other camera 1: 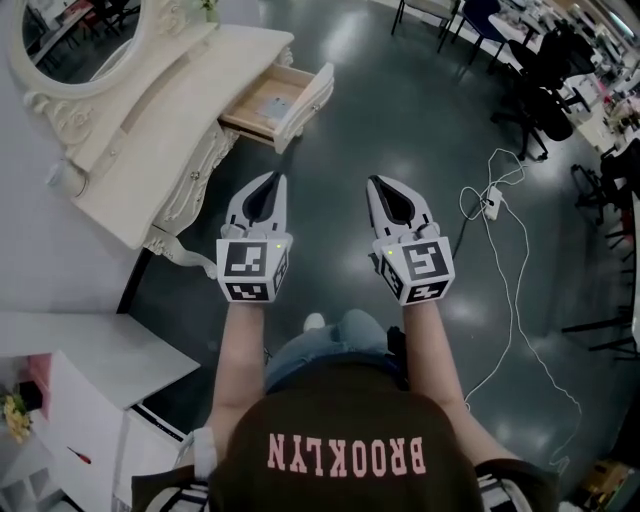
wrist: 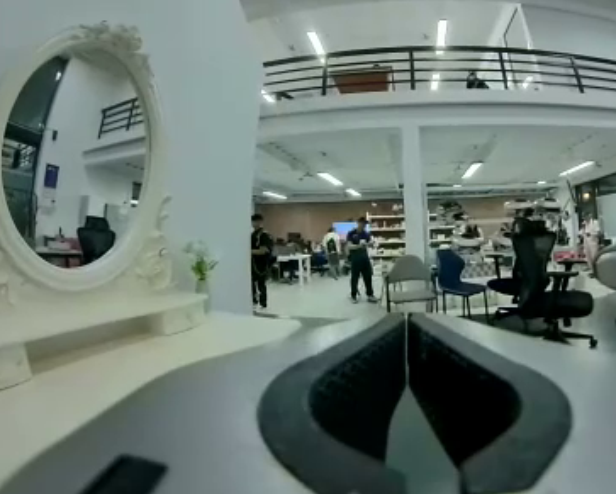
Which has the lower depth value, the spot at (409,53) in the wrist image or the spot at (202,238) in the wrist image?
spot at (202,238) in the wrist image
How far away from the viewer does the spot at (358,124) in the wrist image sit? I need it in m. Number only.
3.07
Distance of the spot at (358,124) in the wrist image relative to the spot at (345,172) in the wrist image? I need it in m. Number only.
2.09
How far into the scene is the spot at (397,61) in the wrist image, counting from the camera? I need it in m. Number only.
2.87
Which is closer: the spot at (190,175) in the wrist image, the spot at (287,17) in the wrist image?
spot at (190,175) in the wrist image
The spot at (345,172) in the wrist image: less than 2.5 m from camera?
nope
